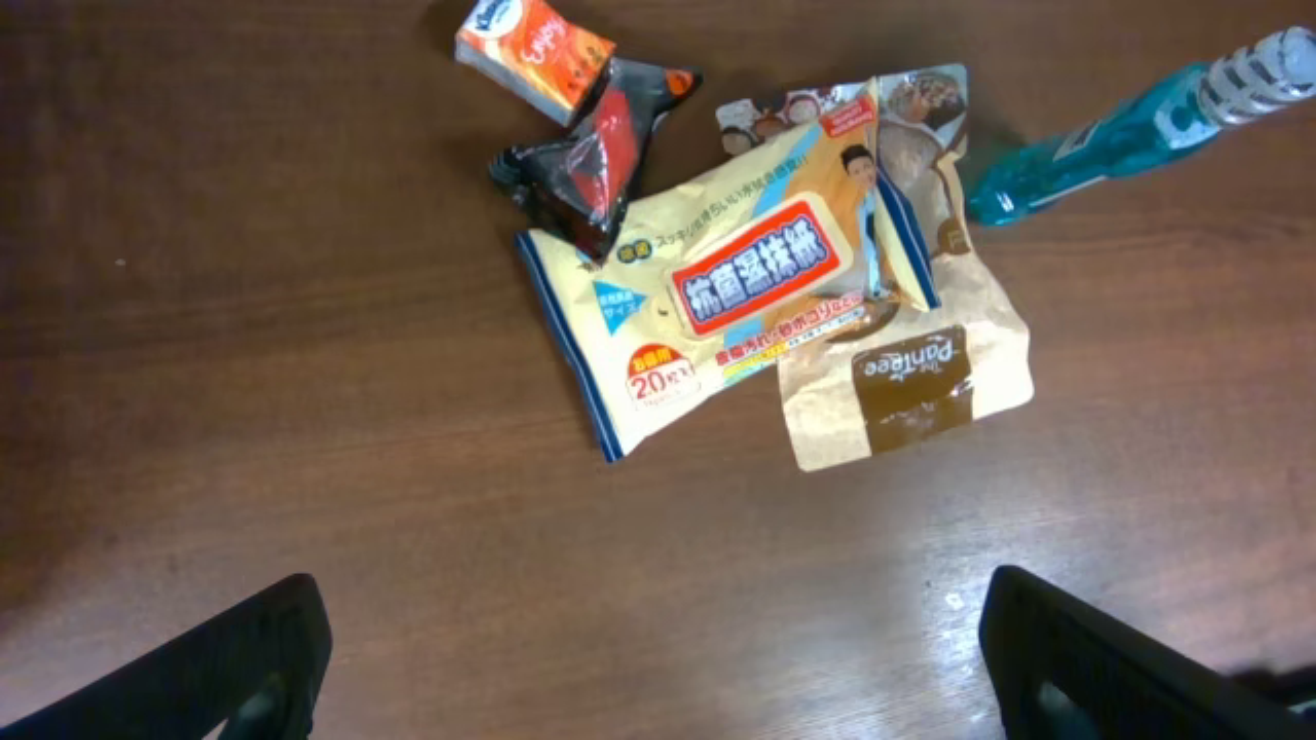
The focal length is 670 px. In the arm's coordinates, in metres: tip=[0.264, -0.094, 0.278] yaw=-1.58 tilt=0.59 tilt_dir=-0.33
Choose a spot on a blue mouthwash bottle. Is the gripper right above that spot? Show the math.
Blue mouthwash bottle: at (1222, 93)
Spot straight below the gripper: (552, 480)
Error right in the image ≈ 0.288 m
Error up in the image ≈ 0.181 m
Image right, in the arm's axes = (cos(yaw), sin(yaw)) = (cos(-1.58), sin(-1.58)) = (-0.009, -1.000)
Image up, in the arm's axes = (-sin(yaw), cos(yaw)) = (1.000, -0.009)
Move = error right · image right + error up · image up = 0.288 · (-0.009, -1.000) + 0.181 · (1.000, -0.009) = (0.178, -0.290) m
New position = tip + move = (0.264, -0.094) + (0.178, -0.290) = (0.442, -0.384) m
Distance to move = √(0.178² + (-0.290)²) = 0.340 m
Lined up (within 0.02 m)? 0.340 ≥ 0.02, so no
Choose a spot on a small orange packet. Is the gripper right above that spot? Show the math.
Small orange packet: at (537, 52)
Spot straight below the gripper: (552, 480)
Error right in the image ≈ -0.015 m
Error up in the image ≈ 0.231 m
Image right, in the arm's axes = (cos(yaw), sin(yaw)) = (cos(-1.58), sin(-1.58)) = (-0.009, -1.000)
Image up, in the arm's axes = (-sin(yaw), cos(yaw)) = (1.000, -0.009)
Move = error right · image right + error up · image up = -0.015 · (-0.009, -1.000) + 0.231 · (1.000, -0.009) = (0.231, 0.013) m
New position = tip + move = (0.264, -0.094) + (0.231, 0.013) = (0.495, -0.081) m
Distance to move = √(0.231² + 0.013²) = 0.231 m
Lined up (within 0.02 m)? 0.231 ≥ 0.02, so no
